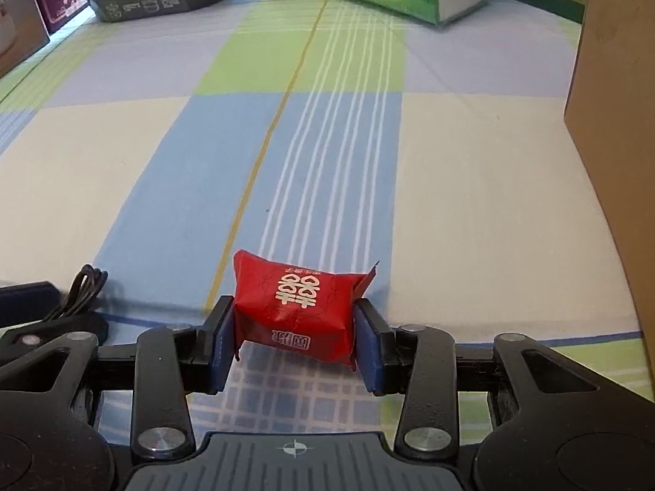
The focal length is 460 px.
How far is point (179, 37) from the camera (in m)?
0.387
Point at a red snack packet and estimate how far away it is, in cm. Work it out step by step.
Location: (286, 306)
Opposite edges: (289, 350), (303, 268)
Size in pixels = sqrt((303 - 289)^2 + (350 - 268)^2) = 83 px
Physical size: about 2.6 cm
Distance = focal length * physical size / size in pixels = 460 * 2.6 / 83 = 14.4 cm
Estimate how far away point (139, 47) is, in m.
0.384
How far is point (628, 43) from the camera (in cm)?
14.9
